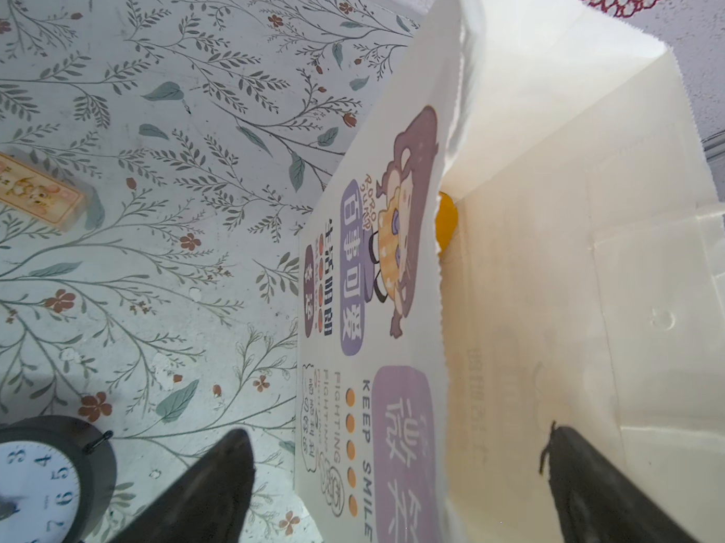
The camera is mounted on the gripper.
Q: Suppose someone pokes the small orange-labelled packet located at [24, 196] so it slides right in the picture; does it go away from the centre or toward the centre of the frame?
A: toward the centre
Q: If the small orange-labelled packet located at [24, 196] is the target, which direction of camera turn would correct the aim, left or right?
A: left
